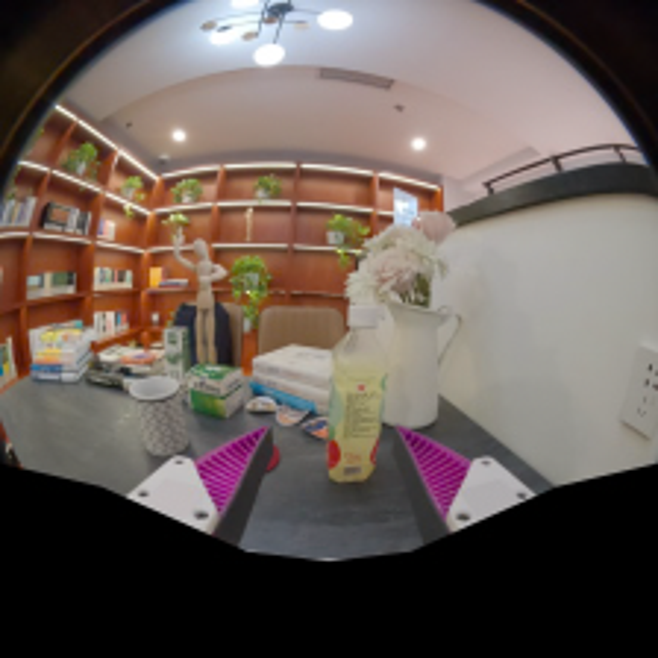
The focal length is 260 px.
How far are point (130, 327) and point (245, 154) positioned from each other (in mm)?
2226

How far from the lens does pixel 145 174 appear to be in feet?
5.855

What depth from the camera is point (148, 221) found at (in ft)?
6.705

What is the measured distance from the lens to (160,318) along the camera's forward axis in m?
2.421

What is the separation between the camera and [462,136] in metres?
1.521

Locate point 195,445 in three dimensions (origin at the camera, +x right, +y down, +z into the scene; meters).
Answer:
(-0.209, 0.182, 0.326)

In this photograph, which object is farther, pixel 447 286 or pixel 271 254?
pixel 271 254

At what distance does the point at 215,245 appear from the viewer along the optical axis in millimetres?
2289

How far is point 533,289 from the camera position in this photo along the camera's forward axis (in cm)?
29.0

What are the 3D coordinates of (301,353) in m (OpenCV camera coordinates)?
(-0.068, 0.060, 0.584)

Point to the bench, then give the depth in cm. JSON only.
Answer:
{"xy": [324, 506], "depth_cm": 23.5}

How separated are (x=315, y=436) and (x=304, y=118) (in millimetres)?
2308

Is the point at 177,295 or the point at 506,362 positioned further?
the point at 177,295

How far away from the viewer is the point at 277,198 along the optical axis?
235.4 cm

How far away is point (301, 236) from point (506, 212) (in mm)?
2377

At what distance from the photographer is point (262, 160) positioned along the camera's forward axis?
2.180 metres

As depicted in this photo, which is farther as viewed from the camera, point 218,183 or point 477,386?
point 218,183

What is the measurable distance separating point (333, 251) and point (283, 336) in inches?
63.83
